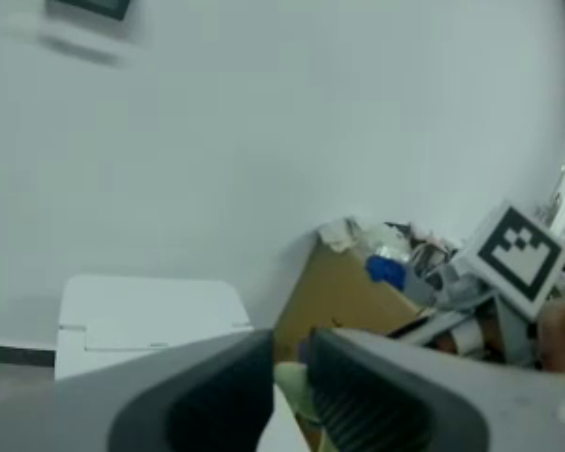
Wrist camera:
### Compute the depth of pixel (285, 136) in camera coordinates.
Estimated at 71.7 cm.

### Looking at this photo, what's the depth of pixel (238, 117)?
63.7 cm from the camera.

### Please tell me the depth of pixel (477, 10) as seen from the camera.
75.5 cm, roughly.

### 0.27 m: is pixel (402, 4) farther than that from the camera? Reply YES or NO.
YES

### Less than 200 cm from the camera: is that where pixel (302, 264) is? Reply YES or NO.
YES

